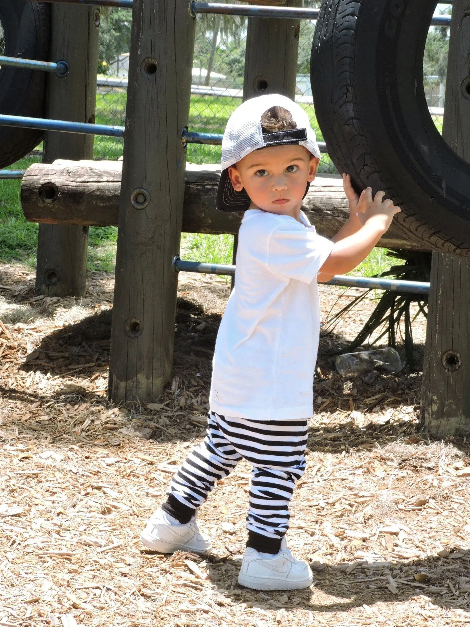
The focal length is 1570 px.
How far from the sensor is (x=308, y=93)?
33.3m

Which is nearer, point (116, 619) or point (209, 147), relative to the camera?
point (116, 619)

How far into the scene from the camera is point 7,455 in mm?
5659

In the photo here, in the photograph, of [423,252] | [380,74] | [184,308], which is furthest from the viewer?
[184,308]

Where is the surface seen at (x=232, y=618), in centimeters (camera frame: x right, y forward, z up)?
(-1, 385, -75)

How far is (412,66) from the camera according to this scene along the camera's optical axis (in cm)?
374

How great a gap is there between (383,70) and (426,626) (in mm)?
1329

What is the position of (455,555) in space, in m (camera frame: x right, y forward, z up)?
(0.64, 4.54, -0.70)

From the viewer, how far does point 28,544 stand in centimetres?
447

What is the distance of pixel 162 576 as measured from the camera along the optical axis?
421cm

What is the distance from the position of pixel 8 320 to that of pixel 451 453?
10.8 feet

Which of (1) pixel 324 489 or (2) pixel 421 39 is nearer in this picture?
(2) pixel 421 39

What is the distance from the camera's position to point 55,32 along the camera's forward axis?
27.9 ft

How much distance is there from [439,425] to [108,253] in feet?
20.6

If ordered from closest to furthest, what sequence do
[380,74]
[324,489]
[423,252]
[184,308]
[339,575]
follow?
[380,74]
[339,575]
[324,489]
[423,252]
[184,308]

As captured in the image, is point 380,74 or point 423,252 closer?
point 380,74

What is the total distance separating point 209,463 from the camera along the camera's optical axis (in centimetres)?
435

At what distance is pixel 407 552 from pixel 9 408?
2.44 meters

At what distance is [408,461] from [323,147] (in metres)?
2.07

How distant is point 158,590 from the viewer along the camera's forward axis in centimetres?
406

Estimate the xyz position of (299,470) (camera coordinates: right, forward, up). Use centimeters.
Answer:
(17, 413, -41)

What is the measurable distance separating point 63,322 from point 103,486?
9.89 ft

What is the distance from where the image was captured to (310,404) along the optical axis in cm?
405
